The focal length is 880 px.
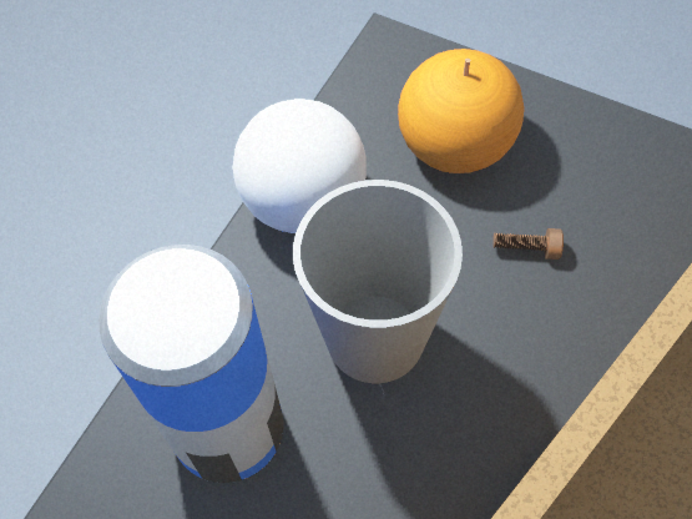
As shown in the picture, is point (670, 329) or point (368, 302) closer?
point (670, 329)

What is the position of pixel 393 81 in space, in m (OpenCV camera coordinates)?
(0.027, -0.102, 0.507)

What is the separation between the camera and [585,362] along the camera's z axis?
42.4cm

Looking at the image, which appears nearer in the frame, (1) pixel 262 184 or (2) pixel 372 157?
(1) pixel 262 184

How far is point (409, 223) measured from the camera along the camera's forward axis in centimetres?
38.4

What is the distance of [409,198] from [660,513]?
0.173 m

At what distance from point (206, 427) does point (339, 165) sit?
0.147 meters

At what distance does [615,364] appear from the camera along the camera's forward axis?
34.4cm

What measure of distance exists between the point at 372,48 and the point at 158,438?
257mm

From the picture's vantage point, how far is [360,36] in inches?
20.62

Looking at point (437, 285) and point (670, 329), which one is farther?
point (437, 285)

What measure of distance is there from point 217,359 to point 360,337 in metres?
0.082

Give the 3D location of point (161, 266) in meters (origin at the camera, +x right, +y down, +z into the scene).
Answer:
(-0.064, 0.002, 0.301)

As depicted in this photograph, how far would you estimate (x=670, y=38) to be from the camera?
4.466 ft

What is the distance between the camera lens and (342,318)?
1.117 ft

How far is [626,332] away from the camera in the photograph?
431 millimetres

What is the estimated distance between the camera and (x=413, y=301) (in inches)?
16.69
